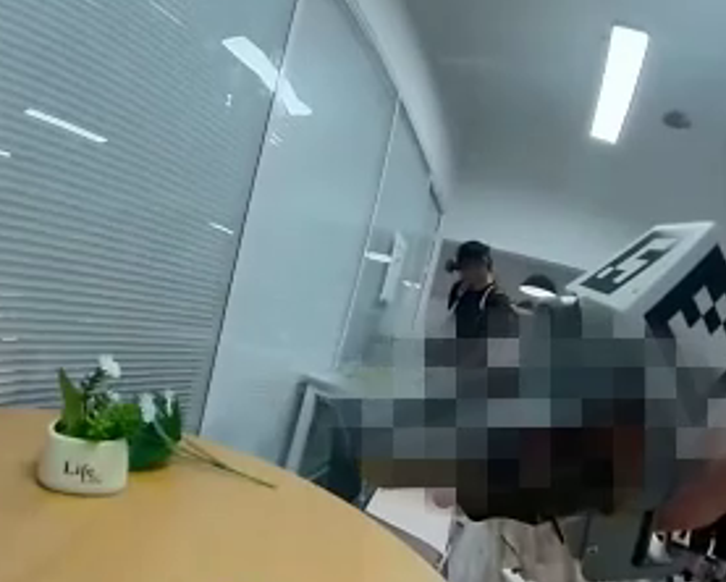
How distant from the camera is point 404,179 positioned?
125.55 inches

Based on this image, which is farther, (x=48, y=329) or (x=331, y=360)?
(x=331, y=360)

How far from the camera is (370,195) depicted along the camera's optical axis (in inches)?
101.42

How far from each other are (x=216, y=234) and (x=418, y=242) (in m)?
2.86

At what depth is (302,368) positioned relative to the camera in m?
2.05

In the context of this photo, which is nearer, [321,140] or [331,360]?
[321,140]

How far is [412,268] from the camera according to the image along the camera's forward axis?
3894mm

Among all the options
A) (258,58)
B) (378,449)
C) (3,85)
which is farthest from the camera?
(258,58)

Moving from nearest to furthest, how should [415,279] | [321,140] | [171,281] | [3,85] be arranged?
[3,85]
[171,281]
[321,140]
[415,279]

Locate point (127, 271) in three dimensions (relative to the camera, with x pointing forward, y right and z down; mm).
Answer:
(926, -602, -80)

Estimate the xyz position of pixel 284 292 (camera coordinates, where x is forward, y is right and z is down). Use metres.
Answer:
(1.761, -0.342, -0.001)

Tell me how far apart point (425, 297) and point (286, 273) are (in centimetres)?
317.7

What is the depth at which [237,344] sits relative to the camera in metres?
1.46

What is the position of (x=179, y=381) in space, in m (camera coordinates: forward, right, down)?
(1.160, -0.588, 0.278)

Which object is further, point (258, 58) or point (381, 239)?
point (381, 239)

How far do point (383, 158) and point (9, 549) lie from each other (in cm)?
273.0

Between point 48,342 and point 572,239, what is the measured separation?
5358mm

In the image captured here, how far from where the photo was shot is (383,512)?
1087 mm

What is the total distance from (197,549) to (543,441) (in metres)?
0.41

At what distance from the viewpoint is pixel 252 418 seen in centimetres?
163.2

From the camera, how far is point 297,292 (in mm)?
1879

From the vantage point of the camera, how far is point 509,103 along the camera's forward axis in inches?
185.79

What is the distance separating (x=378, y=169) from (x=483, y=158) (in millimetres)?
2897
